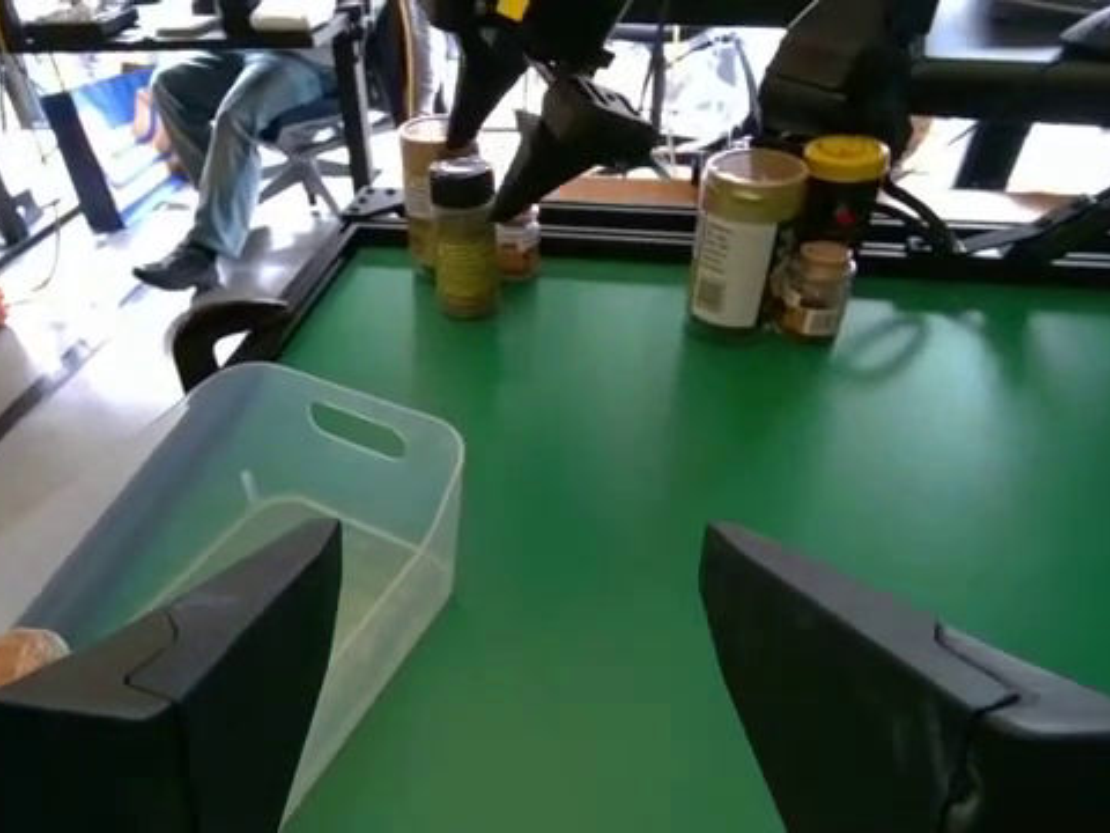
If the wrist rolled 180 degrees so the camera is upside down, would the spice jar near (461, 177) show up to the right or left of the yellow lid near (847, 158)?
Right.
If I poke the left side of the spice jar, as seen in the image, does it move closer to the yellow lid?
Yes.
